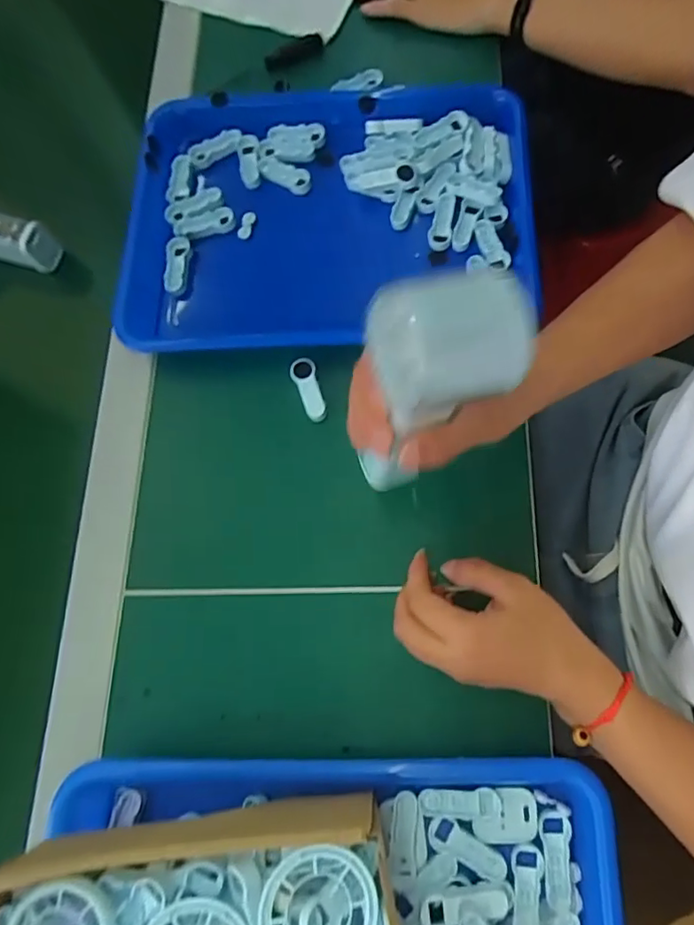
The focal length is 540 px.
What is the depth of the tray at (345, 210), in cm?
44.8
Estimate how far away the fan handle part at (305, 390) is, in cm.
41.7
